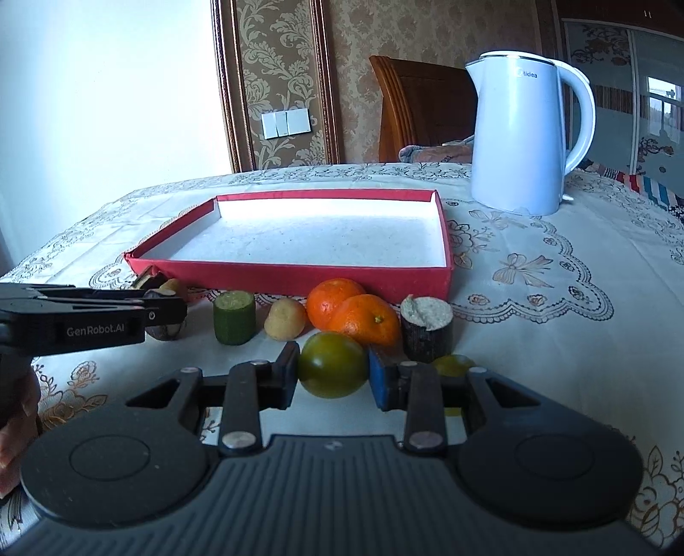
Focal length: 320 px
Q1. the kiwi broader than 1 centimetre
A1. yes

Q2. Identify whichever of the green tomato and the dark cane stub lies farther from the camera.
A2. the dark cane stub

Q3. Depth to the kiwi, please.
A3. roughly 21.2 centimetres

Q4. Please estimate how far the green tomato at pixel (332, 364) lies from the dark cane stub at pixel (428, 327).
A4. roughly 7.7 centimetres

